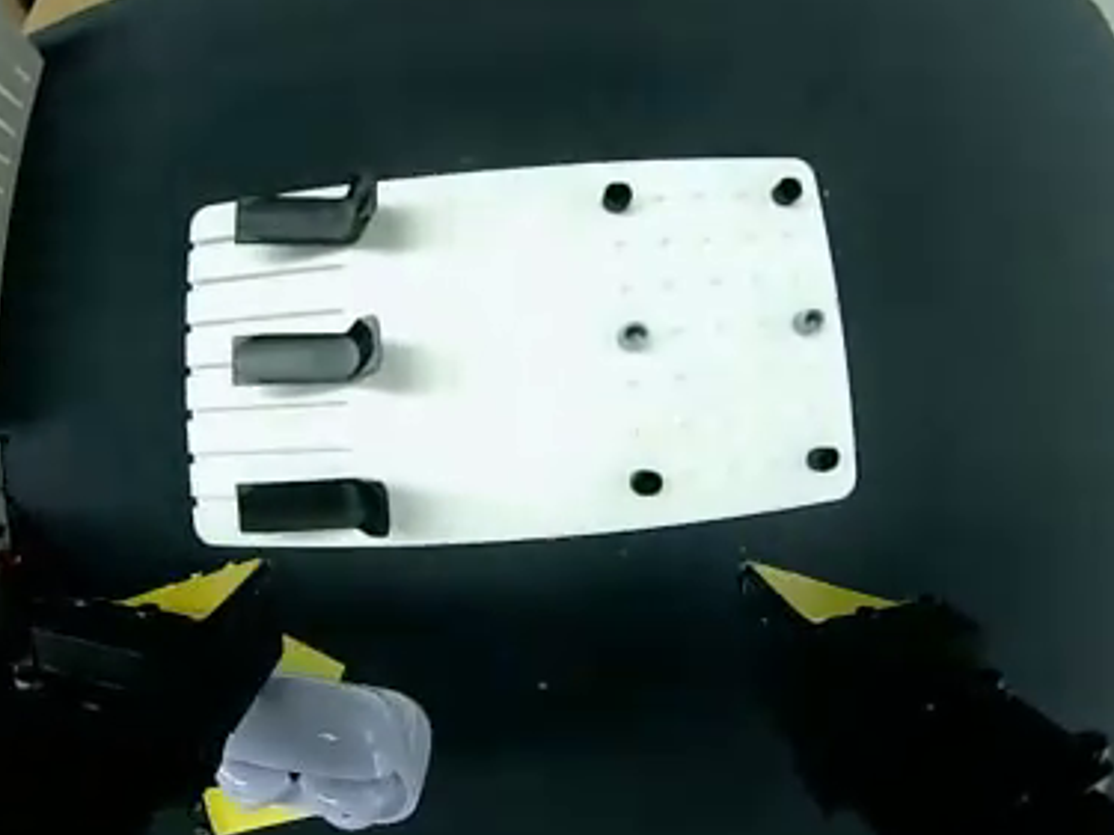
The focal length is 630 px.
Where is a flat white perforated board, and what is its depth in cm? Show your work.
Position in the image: (530, 340)
Edge pixels: (499, 169), (527, 539)
Apparent size = sqrt((527 - 499)**2 + (539 - 169)**2) = 371 px
Actual size ~ 16.0 cm
Depth = focal length * actual size / apparent size = 630 * 16.0 / 371 = 27.2 cm
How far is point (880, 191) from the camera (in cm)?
27.2
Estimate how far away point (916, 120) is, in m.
0.28
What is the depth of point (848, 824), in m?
0.23
